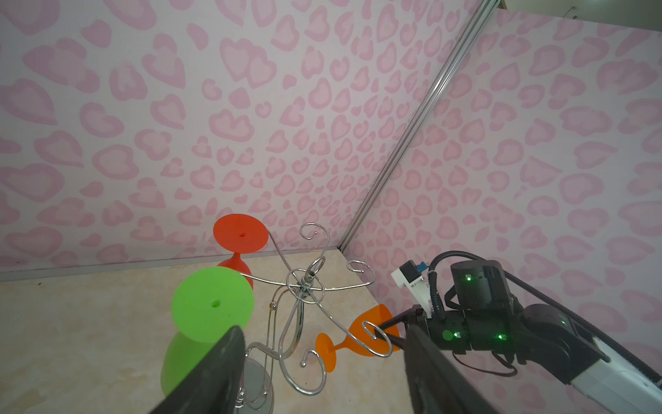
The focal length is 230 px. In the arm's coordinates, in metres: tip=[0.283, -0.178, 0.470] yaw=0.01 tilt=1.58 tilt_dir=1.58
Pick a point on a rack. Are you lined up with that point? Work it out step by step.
Rack: at (304, 285)
Spot straight below the gripper: below the image
Offset right in the image ≈ 0.043 m
Offset up in the image ≈ 0.174 m
Image right, in the arm's axes = (cos(yaw), sin(yaw)) = (cos(0.01), sin(0.01)) = (1.000, 0.010)
Image up, in the arm's axes = (-sin(yaw), cos(yaw)) = (-0.010, 1.000)
Move = offset right × image right + offset up × image up = 0.043 × (1.000, 0.010) + 0.174 × (-0.010, 1.000) = (0.041, 0.174) m
Goal = tip + move = (0.283, -0.178) + (0.041, 0.174) = (0.324, -0.004) m
Distance to move = √(0.041² + 0.174²) = 0.179 m
Lined up (within 0.02 m)? 0.179 ≥ 0.02, so no
